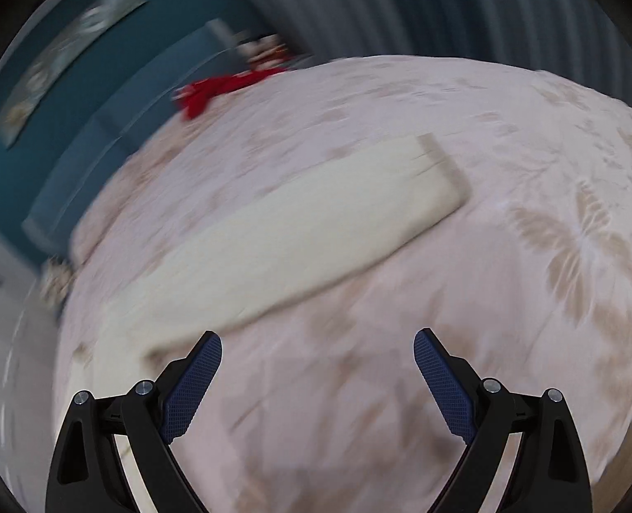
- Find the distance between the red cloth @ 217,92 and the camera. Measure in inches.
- 42.2 in
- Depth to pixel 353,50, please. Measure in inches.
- 43.3 in
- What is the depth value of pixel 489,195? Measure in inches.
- 7.6 in
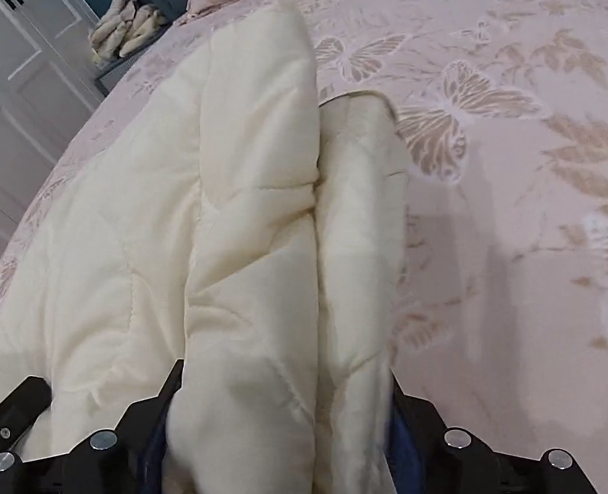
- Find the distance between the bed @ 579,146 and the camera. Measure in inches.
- 7.8 in
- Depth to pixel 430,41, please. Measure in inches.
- 13.9 in
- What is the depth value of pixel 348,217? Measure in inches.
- 4.2 in
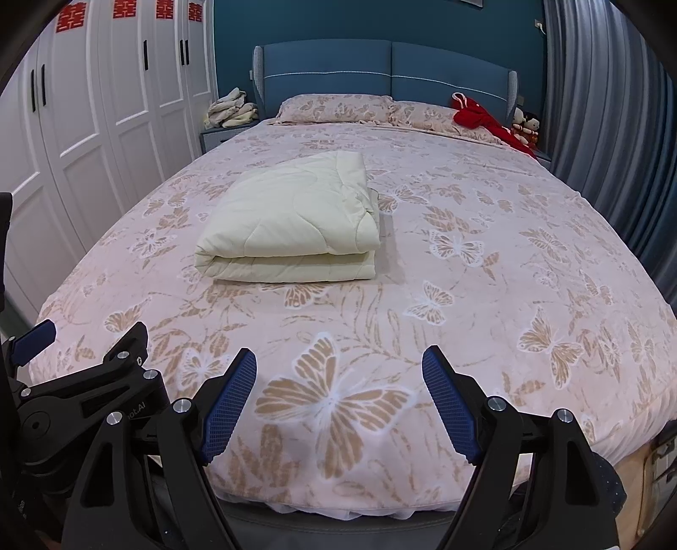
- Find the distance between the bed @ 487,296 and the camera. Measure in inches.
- 13.5 in
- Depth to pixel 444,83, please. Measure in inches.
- 50.5 in
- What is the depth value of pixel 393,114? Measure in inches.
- 48.2 in
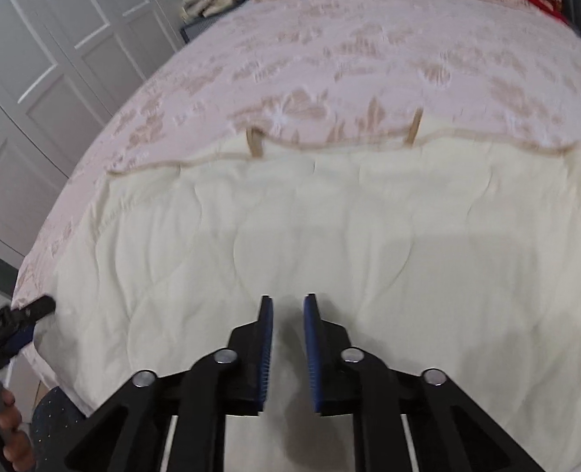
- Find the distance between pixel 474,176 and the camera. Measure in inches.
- 7.3 in
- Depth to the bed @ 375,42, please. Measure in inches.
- 14.4 in
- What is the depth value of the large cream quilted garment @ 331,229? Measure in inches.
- 7.8 in
